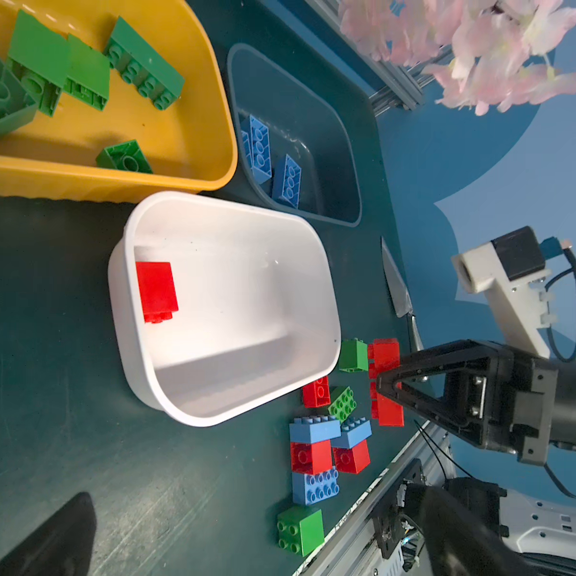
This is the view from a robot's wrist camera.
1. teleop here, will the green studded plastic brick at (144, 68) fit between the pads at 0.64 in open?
no
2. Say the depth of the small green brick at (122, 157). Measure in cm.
26.6 cm
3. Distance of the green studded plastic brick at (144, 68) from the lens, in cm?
27.4 cm
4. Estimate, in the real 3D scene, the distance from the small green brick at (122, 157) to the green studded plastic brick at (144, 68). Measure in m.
0.076 m
